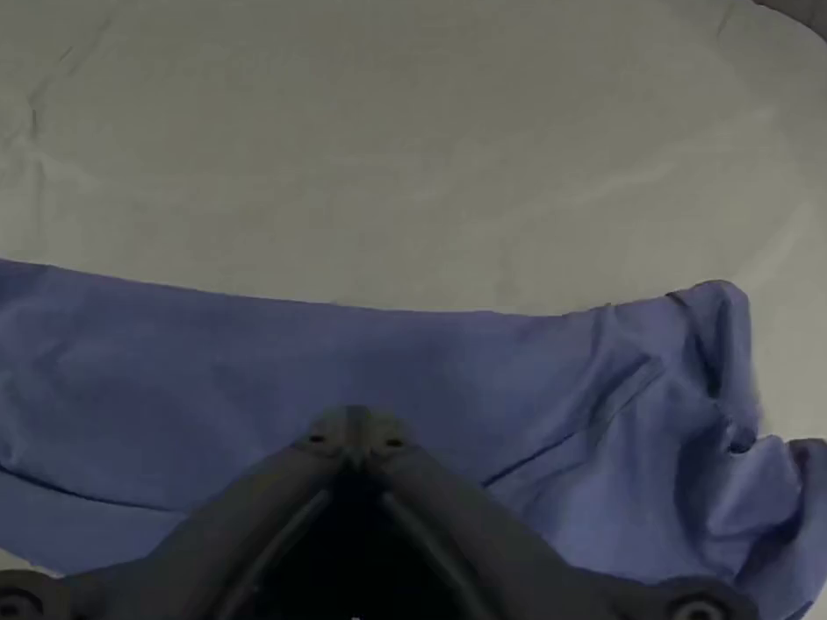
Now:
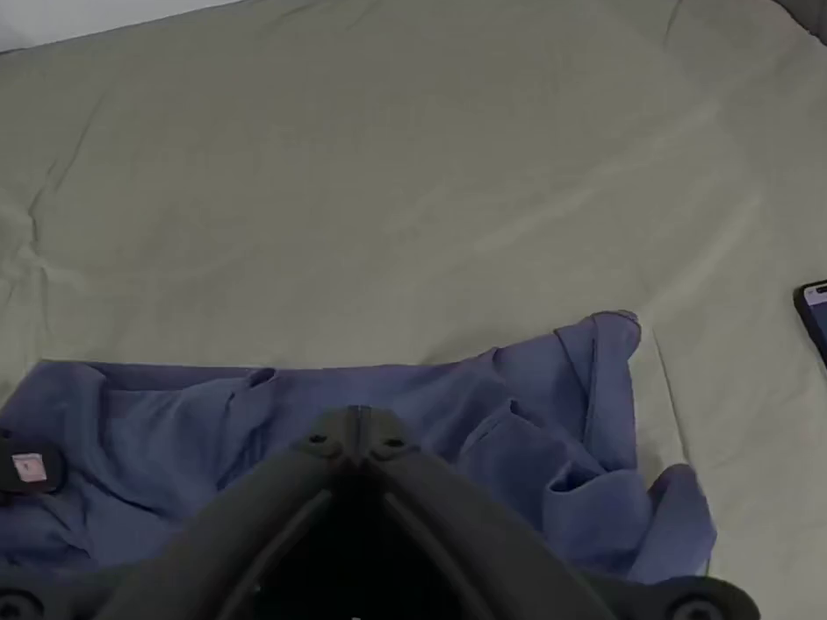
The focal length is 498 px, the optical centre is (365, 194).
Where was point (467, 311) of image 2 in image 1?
[552, 267]
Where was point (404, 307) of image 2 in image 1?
[484, 253]
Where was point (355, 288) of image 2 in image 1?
[427, 225]
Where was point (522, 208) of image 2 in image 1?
[599, 171]
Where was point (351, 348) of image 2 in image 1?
[426, 291]
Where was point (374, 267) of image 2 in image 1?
[448, 207]
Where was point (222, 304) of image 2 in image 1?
[267, 224]
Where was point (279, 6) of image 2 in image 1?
out of view
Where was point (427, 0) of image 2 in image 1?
out of view
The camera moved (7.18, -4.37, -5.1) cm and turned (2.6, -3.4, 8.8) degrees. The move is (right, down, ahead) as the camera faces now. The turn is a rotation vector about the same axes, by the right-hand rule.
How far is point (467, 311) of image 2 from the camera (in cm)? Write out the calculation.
Same point in image 1: (552, 267)
Lens distortion: too large to triangulate
Estimated depth ~ 34.6 cm
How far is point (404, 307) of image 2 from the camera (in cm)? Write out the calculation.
Same point in image 1: (484, 253)
Lens distortion: small
With the camera's turn undone = (484, 253) rotated by (-2.6, 3.4, -8.8) degrees = (526, 255)
Parallax in x = 526 - 404 = 122 px
Pixels from centre = 526 - 365 = 161 px
Depth = (focal length * move right - pixels from centre * move ahead) / parallax = (498 * 7.18 - 161 * (-5.1)) / 122 = (3575.64 - (-821.1)) / 122 = 4396.74 / 122 = 36.0 cm
